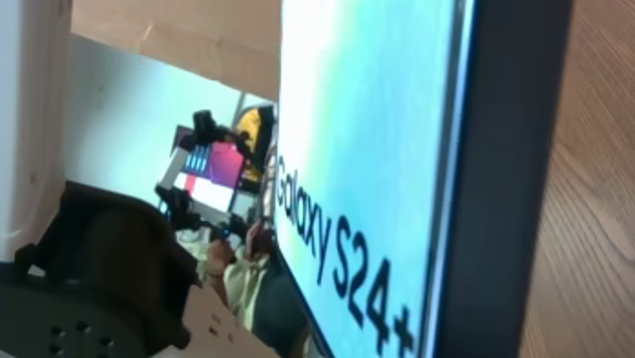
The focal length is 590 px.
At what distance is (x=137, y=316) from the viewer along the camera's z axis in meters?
0.287

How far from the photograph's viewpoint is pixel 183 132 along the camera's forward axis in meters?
2.525

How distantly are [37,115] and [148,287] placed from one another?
0.324ft

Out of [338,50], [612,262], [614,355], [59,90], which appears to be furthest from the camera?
[612,262]

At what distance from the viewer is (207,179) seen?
8.412 feet

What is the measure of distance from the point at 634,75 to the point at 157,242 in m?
0.414

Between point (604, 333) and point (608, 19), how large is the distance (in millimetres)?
305

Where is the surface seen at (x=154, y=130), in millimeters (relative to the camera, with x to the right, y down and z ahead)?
(-1020, -296, 3800)

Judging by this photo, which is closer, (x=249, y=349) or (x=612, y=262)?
(x=249, y=349)

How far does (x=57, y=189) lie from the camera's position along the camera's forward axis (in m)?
0.297

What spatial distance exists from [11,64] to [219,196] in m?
2.386

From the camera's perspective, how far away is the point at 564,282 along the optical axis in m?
0.499

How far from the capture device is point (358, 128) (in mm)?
62

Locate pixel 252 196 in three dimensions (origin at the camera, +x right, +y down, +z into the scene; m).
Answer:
(-0.287, 0.082, 2.675)

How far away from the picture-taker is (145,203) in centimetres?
34.2

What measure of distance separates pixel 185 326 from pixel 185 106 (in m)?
3.538

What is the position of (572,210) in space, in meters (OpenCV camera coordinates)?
(0.229, 0.029, 0.524)

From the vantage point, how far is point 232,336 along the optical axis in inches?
13.83

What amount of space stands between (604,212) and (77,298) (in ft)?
1.328

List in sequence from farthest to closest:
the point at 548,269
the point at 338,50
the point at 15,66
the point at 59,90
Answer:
the point at 548,269 > the point at 59,90 > the point at 15,66 > the point at 338,50

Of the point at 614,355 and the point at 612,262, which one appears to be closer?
the point at 614,355

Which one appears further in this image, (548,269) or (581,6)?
(581,6)

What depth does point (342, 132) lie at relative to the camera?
0.068m
